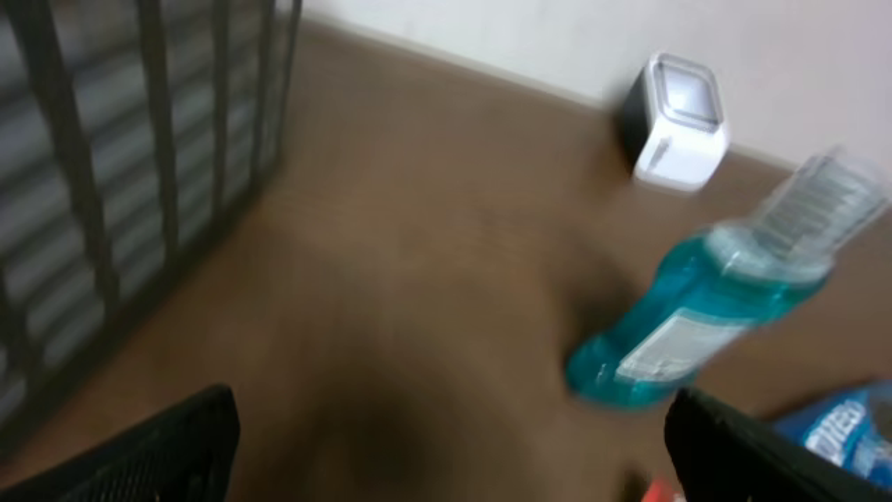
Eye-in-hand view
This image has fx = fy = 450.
> Need depth of the grey basket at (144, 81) from the camera.
[A] 0.069 m
[B] 0.144 m
[C] 0.099 m
[D] 0.209 m
[B]
> Should you shift left or right to be lined up with the grey basket?
[A] right
[B] left
[B]
